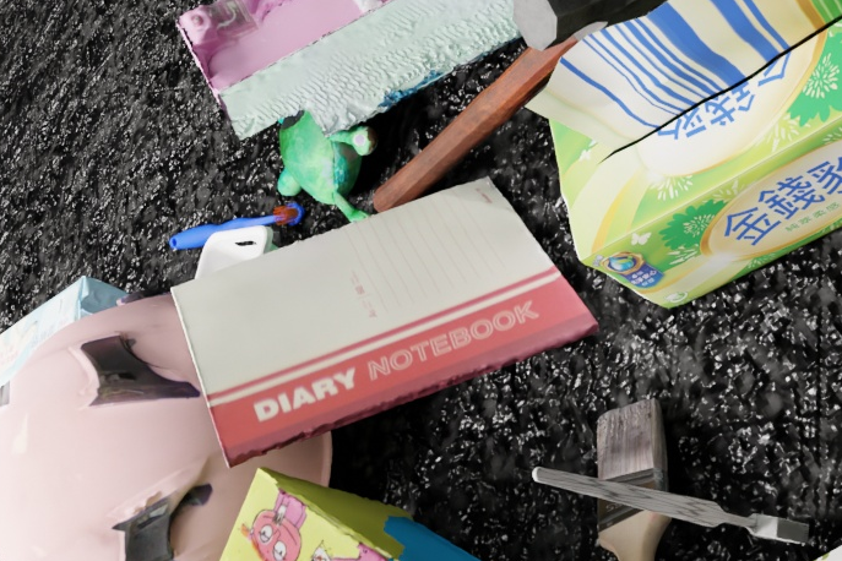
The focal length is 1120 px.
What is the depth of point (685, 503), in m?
0.417
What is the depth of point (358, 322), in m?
0.629
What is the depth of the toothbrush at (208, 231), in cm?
90.3
